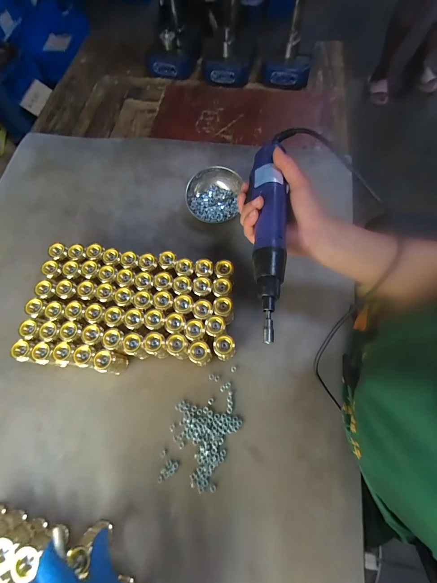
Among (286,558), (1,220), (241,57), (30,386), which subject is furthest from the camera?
(241,57)

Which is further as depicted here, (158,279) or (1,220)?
(1,220)

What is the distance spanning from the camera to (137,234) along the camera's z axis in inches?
20.91

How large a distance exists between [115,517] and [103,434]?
0.107m

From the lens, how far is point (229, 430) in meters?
0.389

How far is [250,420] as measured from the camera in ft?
1.299

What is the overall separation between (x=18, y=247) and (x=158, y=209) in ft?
0.918

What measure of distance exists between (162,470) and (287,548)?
0.630ft

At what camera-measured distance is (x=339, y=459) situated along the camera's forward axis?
380mm

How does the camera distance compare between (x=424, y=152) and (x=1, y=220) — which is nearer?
(x=1, y=220)

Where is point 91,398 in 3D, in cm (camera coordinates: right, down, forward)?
(-20.3, 17.0, 41.6)

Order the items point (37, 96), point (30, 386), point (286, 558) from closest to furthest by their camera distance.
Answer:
point (286, 558)
point (30, 386)
point (37, 96)

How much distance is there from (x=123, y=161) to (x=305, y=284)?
0.469 m

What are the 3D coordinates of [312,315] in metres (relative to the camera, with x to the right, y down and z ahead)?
(0.160, 0.040, 0.443)

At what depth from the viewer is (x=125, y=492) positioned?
1.206 feet

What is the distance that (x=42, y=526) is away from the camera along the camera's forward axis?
0.357 m

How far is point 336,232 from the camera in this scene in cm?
30.6

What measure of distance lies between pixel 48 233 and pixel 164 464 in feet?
1.562

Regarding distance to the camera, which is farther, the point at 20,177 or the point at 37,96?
the point at 37,96

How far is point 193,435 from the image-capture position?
387 mm

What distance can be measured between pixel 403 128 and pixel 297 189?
1379 millimetres

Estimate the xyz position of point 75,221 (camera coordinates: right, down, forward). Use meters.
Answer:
(-0.296, -0.144, 0.539)

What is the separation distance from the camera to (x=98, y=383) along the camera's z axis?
42.4cm
